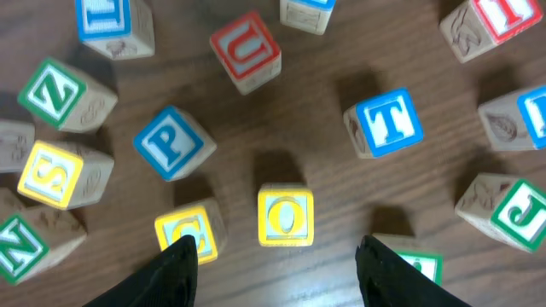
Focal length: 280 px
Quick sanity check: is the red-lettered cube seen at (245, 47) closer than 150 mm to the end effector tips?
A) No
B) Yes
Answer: B
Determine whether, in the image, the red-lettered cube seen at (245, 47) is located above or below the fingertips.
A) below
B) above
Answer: B
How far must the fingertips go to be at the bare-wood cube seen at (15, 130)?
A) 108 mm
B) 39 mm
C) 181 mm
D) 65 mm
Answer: C
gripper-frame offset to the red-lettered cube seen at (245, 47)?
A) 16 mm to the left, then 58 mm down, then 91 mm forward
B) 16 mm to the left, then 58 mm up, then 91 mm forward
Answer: B
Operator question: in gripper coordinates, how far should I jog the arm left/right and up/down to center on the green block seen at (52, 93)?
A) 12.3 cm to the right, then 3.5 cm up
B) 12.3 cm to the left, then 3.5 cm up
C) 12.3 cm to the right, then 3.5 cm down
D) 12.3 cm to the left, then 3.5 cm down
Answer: B
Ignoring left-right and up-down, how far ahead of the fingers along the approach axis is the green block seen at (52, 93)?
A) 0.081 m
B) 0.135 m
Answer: A
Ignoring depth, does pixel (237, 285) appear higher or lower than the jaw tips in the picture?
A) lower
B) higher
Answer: A
